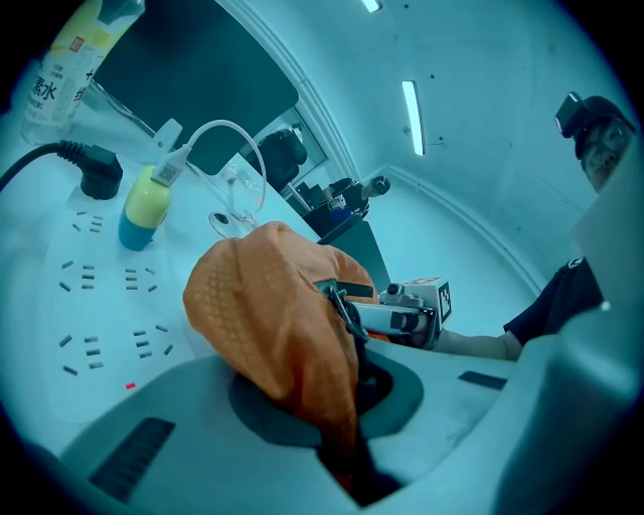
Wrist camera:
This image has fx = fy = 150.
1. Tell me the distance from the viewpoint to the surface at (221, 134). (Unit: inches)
8.0 in.
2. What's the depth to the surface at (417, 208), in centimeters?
That's 247.9 cm.
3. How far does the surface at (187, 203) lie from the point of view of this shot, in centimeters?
About 18.0 cm from the camera.
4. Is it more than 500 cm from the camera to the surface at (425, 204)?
no
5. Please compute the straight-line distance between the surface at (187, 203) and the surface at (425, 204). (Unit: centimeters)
That's roughly 323.4 cm.
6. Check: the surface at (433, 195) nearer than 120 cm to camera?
no
